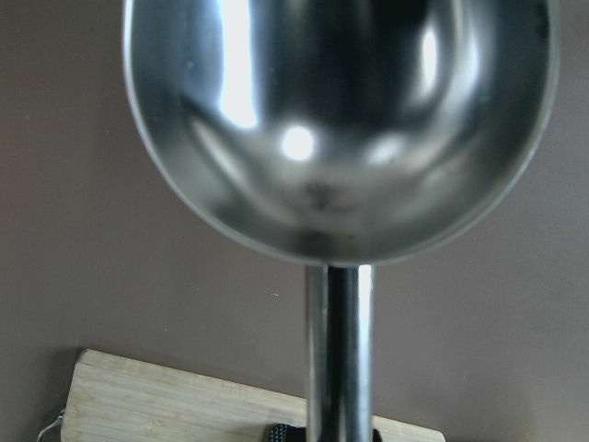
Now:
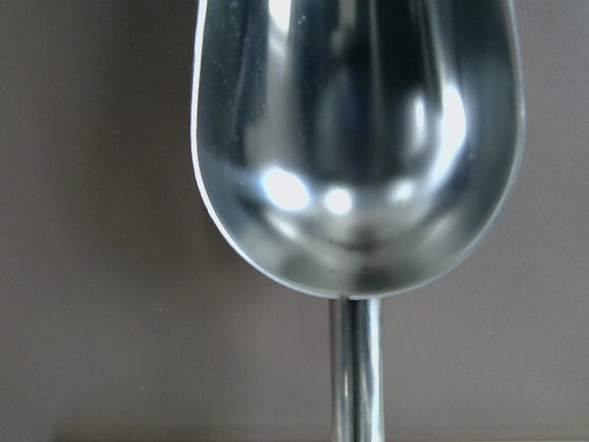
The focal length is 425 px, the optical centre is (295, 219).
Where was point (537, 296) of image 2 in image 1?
[392, 338]
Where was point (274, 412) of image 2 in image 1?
[237, 363]
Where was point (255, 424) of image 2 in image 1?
[223, 368]
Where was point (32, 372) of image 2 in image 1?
[103, 305]
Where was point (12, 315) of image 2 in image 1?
[109, 270]
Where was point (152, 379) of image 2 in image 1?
[175, 328]
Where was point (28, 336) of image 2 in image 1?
[113, 285]
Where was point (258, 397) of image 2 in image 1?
[231, 353]
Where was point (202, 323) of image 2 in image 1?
[218, 305]
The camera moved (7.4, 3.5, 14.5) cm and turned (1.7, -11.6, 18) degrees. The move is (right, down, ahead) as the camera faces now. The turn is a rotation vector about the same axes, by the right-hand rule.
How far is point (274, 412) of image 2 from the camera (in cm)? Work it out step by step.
Match in image 1: (237, 363)
Lens distortion: small
With the camera's turn undone = (237, 363) rotated by (-1.7, 11.6, -18) degrees = (372, 375)
Parallax in x = 372 - 274 = 98 px
Pixels from centre = 372 - 295 = 77 px
Depth = (focal length · move right - pixels from centre · move ahead) / parallax = (425 · 7.4 - 77 · 14.5) / 98 = (3145 - 1116.5) / 98 = 2028.5 / 98 = 20.7 cm
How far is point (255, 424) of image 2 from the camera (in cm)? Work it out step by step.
Match in image 1: (223, 368)
Lens distortion: small
With the camera's turn undone = (223, 368) rotated by (-1.7, 11.6, -18) degrees = (360, 383)
Parallax in x = 360 - 255 = 105 px
Pixels from centre = 360 - 295 = 65 px
Depth = (focal length · move right - pixels from centre · move ahead) / parallax = (425 · 7.4 - 65 · 14.5) / 105 = (3145 - 942.5) / 105 = 2202.5 / 105 = 21.0 cm
